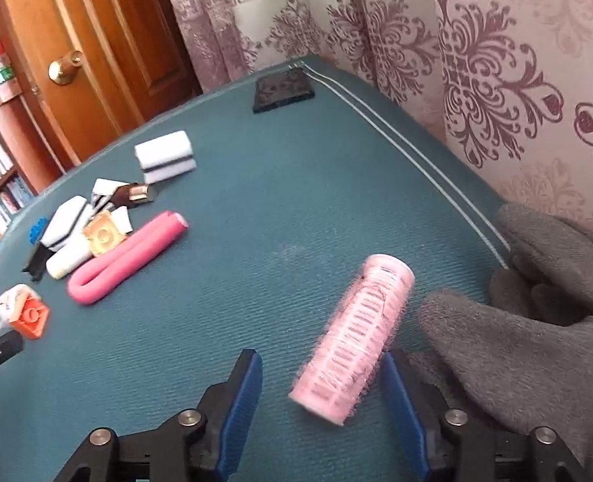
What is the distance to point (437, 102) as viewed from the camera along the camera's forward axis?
238mm

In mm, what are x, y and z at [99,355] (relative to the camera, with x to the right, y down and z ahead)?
(-136, 73, 173)

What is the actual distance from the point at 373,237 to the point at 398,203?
3.4 centimetres

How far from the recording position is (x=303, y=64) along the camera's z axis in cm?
48.6

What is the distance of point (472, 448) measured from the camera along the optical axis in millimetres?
53

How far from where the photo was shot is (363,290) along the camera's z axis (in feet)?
0.380

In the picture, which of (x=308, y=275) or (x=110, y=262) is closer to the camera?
(x=308, y=275)

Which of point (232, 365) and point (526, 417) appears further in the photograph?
point (232, 365)

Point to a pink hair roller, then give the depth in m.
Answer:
[355,334], 0.106 m

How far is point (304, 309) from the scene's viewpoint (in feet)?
0.507

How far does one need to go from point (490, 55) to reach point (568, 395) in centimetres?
16.2

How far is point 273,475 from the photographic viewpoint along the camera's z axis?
10.3 centimetres

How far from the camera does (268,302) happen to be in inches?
6.45

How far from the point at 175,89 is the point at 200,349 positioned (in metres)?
0.902

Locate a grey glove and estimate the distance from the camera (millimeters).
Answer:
(580, 370), 57 millimeters

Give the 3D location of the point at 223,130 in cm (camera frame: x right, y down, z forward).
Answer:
(-8.9, -13.3, 35.5)

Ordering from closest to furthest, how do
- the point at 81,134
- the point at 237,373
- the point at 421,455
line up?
the point at 421,455 < the point at 237,373 < the point at 81,134

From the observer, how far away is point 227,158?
0.959 feet

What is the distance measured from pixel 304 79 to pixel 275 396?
1.326 ft
